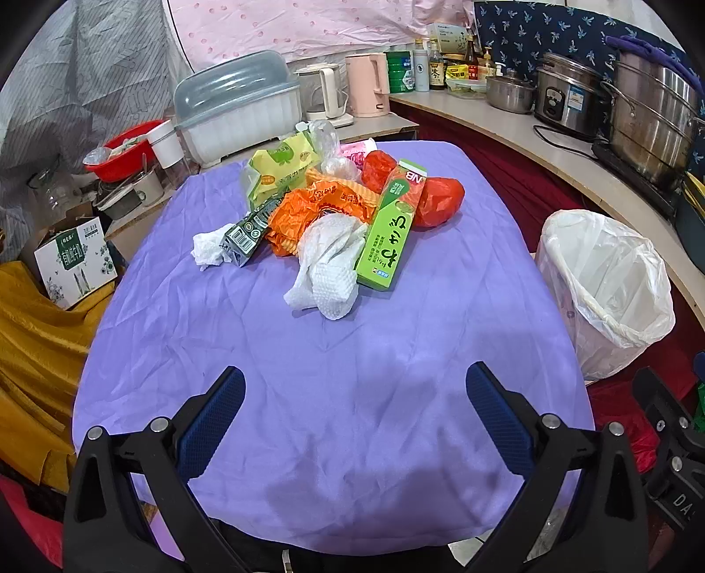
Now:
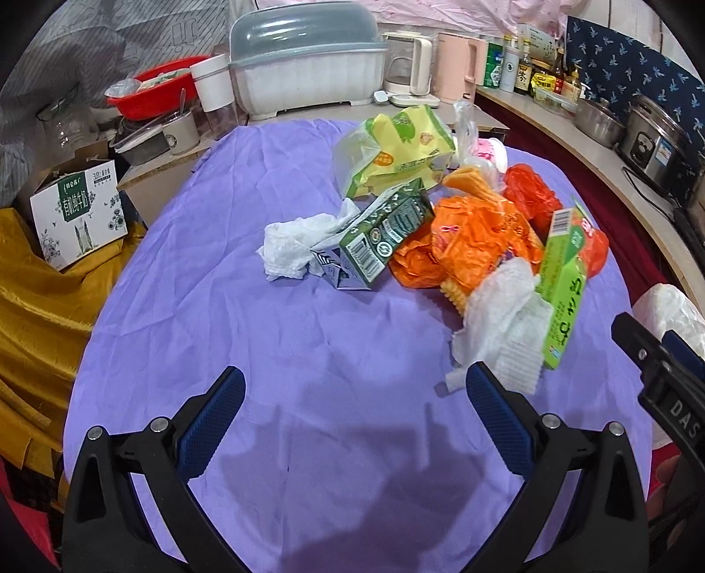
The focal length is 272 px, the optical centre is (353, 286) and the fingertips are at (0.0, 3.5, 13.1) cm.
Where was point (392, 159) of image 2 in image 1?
[274, 178]
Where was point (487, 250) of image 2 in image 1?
[302, 214]
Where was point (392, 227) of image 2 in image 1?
[261, 219]
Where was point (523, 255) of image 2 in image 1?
[353, 213]
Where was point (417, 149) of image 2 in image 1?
[297, 165]
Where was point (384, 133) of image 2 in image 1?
[262, 162]
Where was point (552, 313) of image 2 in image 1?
[366, 243]
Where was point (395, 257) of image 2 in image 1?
[268, 238]
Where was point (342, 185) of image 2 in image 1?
[247, 204]
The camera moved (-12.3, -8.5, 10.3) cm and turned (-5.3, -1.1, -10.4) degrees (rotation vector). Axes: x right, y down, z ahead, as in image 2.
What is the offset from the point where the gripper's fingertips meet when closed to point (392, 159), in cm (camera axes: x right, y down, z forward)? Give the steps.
Same point in image 1: (274, 178)
Lens distortion: too large to triangulate
Depth ≈ 26.7 cm
Right of the camera ≈ 4.2 cm
Down from the camera ≈ -13.6 cm
Offset = (right, down, depth) - fingertips = (4.2, -13.6, 26.7) - (0.0, 3.5, 13.1) = (4.2, -17.1, 13.6) cm
If I closed now, would that point be between the fingertips? no
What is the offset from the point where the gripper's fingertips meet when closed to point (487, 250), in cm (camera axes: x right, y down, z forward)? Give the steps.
Same point in image 1: (302, 214)
Lens distortion: too large to triangulate
Depth ≈ 16.8 cm
Right of the camera ≈ 9.1 cm
Down from the camera ≈ -2.5 cm
Offset = (right, down, depth) - fingertips = (9.1, -2.5, 16.8) - (0.0, 3.5, 13.1) = (9.1, -6.0, 3.7) cm
If I closed now, would that point be between the fingertips? no
